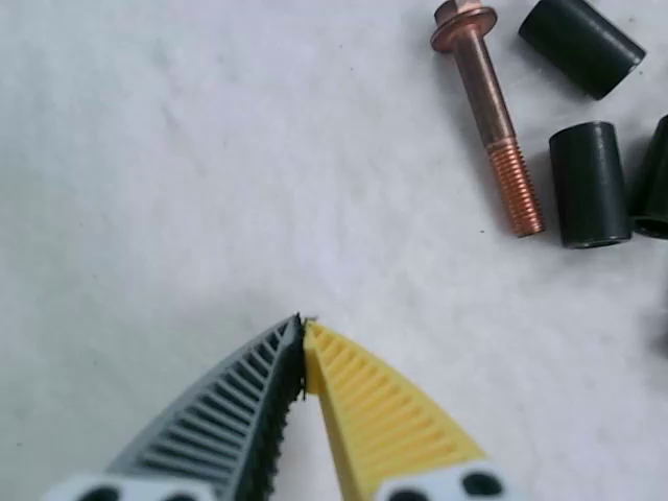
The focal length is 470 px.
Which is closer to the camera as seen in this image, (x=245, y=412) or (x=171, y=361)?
(x=245, y=412)

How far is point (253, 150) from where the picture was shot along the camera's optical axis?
0.15 meters

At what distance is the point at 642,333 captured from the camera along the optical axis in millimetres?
135

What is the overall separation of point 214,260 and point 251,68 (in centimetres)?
6.6

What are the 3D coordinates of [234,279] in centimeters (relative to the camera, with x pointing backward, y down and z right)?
(-14.7, 0.8, -3.2)

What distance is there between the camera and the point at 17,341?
15.0 centimetres

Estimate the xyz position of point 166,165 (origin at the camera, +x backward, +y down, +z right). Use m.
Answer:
(-0.157, -0.029, -0.056)

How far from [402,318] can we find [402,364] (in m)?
0.01

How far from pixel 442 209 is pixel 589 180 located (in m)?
0.04

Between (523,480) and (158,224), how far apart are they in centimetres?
13.3

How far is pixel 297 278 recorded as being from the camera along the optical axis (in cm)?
14.6

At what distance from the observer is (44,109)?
0.541ft

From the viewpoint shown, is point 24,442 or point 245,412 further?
point 24,442

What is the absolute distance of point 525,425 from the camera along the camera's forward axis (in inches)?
5.27

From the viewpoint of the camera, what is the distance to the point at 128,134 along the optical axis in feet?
0.53

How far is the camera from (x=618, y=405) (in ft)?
0.43

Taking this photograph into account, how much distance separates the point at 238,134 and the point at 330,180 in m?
0.04

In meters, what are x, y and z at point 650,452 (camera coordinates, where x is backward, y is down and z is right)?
(-0.130, 0.055, 0.087)

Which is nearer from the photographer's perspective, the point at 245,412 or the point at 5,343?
the point at 245,412

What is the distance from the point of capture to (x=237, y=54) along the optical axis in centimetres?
16.1

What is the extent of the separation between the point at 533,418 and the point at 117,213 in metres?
0.14
